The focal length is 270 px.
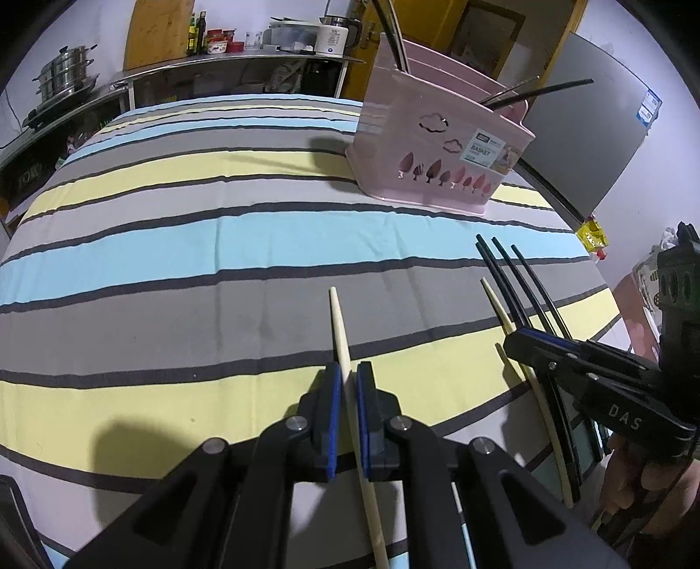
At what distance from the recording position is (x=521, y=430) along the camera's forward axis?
0.420 ft

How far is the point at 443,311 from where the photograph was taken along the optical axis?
0.530ft

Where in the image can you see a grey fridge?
(586, 145)

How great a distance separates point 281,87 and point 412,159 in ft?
4.97

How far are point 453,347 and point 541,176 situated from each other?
1218 mm

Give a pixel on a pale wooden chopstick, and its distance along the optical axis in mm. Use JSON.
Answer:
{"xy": [339, 320], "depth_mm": 141}

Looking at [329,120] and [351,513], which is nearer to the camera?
[351,513]

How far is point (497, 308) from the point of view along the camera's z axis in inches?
6.96

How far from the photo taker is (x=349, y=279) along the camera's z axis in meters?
0.16

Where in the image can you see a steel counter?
(251,54)

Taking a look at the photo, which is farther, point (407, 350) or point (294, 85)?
point (294, 85)

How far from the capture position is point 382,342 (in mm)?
139

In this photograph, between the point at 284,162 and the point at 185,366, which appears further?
the point at 284,162

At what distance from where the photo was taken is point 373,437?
0.07 m

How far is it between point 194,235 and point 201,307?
5.4cm

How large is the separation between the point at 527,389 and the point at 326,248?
165mm

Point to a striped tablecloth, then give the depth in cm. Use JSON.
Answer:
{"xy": [219, 245], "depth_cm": 14.7}

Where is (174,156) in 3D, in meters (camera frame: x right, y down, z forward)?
(-0.162, -0.136, 0.189)

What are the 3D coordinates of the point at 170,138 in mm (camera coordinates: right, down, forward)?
(-192, -177, 206)

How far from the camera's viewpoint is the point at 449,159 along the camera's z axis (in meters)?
0.19

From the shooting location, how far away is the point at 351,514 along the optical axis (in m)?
0.09
